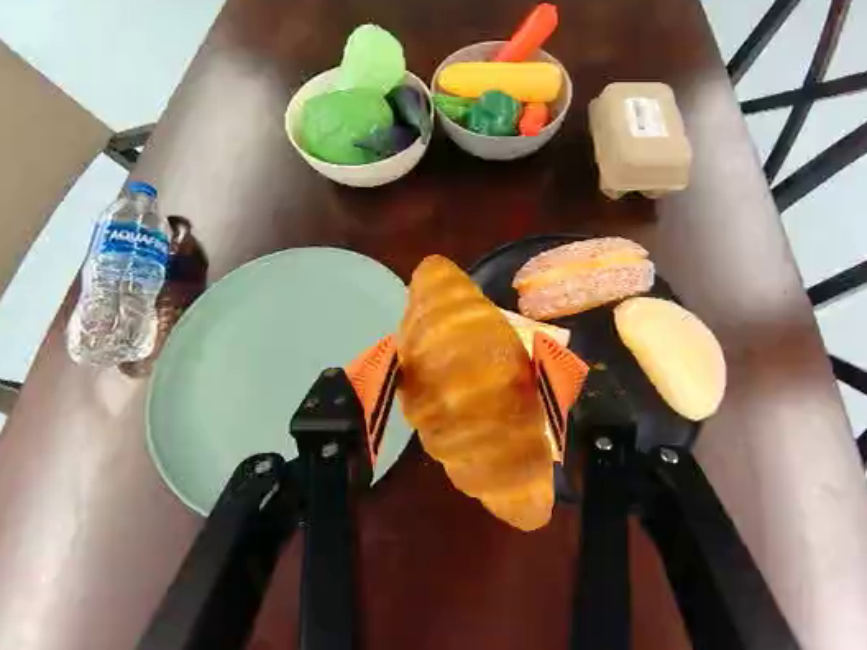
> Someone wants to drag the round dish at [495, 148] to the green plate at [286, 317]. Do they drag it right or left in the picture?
left
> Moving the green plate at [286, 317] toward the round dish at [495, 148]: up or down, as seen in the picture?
up
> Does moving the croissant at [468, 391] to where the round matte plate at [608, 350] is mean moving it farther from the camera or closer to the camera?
farther
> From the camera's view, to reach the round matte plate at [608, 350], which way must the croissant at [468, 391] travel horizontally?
right
